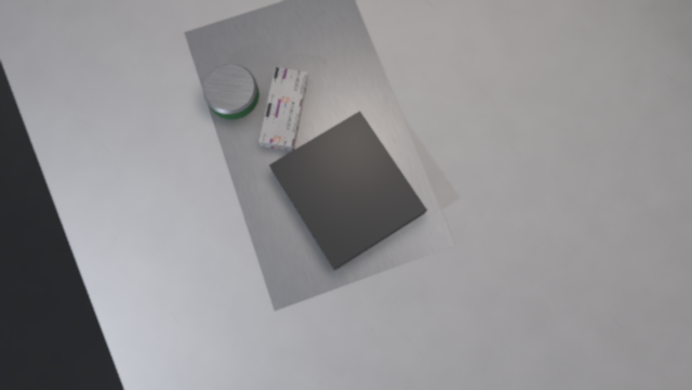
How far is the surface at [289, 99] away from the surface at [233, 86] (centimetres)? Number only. 9.0
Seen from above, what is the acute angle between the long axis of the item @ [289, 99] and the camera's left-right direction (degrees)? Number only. 81
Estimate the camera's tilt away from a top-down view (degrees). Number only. 13
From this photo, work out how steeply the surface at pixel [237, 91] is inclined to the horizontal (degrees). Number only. 0
